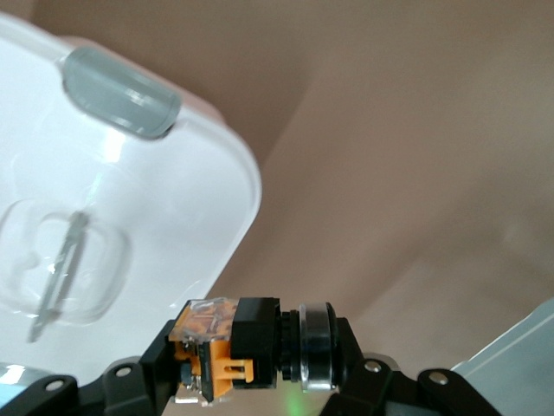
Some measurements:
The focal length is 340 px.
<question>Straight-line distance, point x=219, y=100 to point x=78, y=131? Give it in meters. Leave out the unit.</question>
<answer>0.180</answer>
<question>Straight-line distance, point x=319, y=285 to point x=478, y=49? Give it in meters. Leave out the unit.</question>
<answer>0.379</answer>
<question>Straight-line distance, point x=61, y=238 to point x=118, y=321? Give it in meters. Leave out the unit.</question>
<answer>0.098</answer>
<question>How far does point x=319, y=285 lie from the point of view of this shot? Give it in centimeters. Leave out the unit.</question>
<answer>54.0</answer>
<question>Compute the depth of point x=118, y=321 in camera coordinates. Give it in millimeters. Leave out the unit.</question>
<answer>305</answer>
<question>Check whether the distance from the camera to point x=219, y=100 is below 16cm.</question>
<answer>no</answer>
